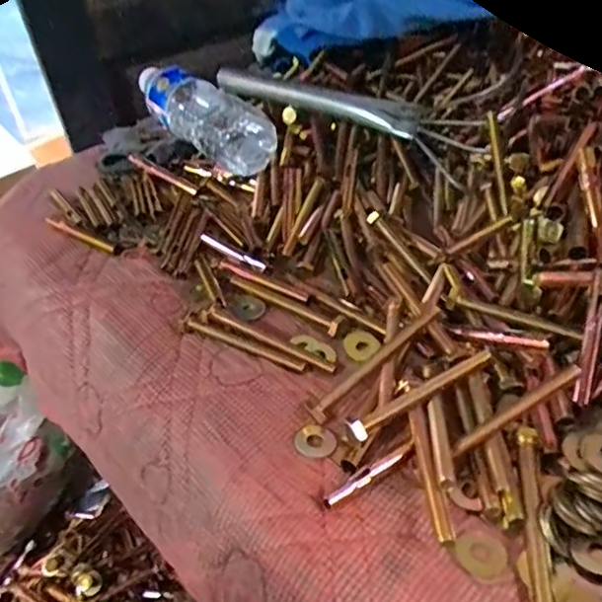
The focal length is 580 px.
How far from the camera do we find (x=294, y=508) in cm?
30.8

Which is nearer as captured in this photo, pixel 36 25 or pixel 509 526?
pixel 509 526

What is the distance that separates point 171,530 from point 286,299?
0.606 feet

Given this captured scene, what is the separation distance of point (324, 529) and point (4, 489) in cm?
57.7

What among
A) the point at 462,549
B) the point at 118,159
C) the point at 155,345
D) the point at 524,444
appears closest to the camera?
the point at 462,549

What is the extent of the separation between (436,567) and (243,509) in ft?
0.348

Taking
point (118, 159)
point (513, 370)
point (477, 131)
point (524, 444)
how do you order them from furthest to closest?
point (118, 159), point (477, 131), point (513, 370), point (524, 444)

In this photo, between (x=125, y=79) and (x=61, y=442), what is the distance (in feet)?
1.603

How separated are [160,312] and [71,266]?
0.110 metres

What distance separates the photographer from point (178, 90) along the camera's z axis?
0.591m

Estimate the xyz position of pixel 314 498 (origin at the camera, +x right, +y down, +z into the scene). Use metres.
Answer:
(0.007, 0.107, 0.312)

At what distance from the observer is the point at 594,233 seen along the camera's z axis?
37.1cm

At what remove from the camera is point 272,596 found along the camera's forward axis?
0.285 metres

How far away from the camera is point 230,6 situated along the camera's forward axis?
2.574 feet

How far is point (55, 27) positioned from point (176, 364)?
1.700 ft

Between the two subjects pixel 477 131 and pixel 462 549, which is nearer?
pixel 462 549

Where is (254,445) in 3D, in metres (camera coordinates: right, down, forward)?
(-0.028, 0.086, 0.342)

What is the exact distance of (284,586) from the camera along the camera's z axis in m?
0.284

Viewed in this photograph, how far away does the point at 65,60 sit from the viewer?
734 mm

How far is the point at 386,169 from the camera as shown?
1.836ft

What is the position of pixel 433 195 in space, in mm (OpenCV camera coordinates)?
(123, -97, 533)

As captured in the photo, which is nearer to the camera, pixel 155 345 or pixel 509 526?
pixel 509 526

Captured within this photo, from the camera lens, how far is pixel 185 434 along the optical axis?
365mm
